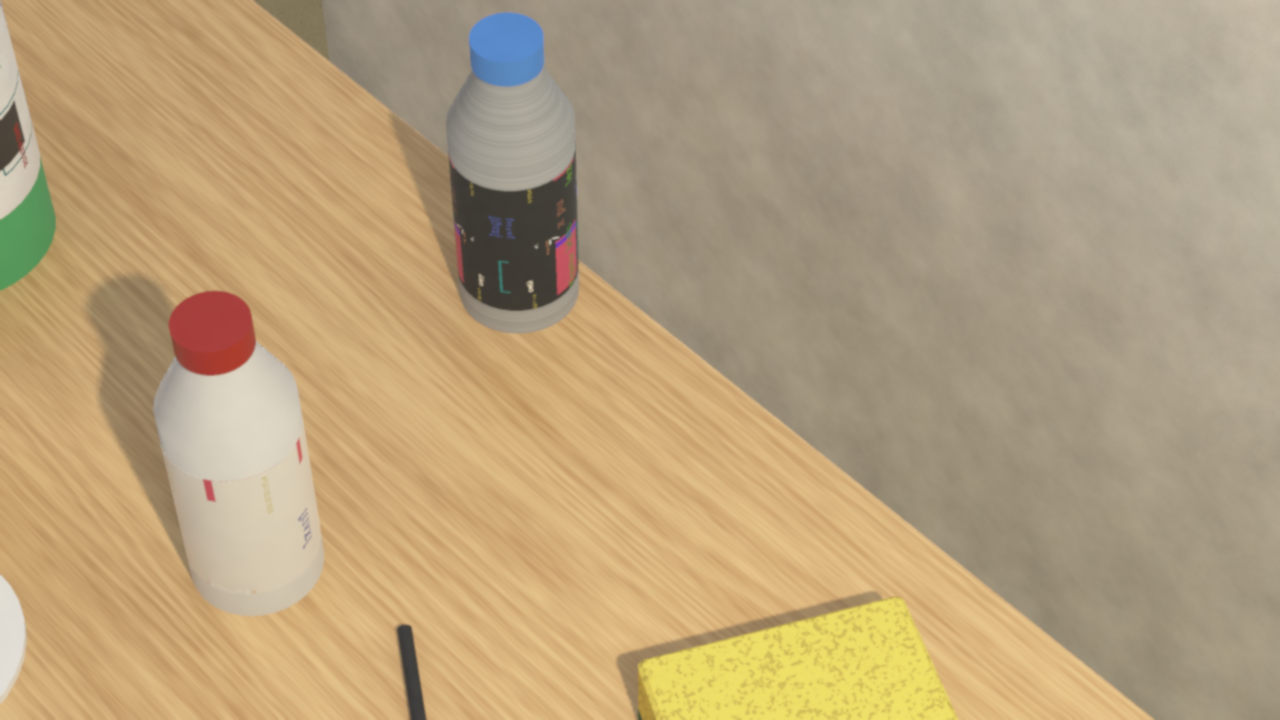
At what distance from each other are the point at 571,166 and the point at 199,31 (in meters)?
0.275

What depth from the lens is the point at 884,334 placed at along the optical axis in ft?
4.888

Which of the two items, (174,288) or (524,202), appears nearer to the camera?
(524,202)

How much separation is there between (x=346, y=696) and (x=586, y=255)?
2.650ft

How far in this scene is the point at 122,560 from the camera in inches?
39.13

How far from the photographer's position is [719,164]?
5.017ft

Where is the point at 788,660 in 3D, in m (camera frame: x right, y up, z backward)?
(0.056, -0.113, -0.919)

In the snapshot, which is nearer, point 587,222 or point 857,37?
point 857,37

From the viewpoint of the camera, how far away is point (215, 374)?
88.2cm

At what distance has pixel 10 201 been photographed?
1064mm

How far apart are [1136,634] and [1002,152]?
0.330 metres

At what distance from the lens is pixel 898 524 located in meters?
1.007

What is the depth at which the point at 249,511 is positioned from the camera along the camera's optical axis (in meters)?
0.925

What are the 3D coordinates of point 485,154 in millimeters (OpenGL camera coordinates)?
(-63, 84, -996)

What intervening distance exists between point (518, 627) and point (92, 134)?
0.352 meters

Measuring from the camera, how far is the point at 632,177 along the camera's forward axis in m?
1.620

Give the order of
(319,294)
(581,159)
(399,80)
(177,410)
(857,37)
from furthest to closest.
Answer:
(399,80), (581,159), (857,37), (319,294), (177,410)
